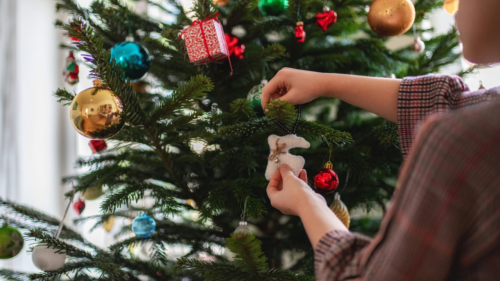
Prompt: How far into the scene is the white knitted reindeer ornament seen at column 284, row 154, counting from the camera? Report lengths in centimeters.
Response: 54 centimeters

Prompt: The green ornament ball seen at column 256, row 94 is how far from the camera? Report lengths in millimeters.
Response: 648 millimeters

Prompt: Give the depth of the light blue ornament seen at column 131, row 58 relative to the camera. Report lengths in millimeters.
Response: 684 millimeters

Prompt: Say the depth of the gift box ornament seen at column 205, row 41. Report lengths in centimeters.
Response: 60 centimeters

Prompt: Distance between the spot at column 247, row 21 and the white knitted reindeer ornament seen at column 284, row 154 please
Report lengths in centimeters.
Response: 35 centimeters

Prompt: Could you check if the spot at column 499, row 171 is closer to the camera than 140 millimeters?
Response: no

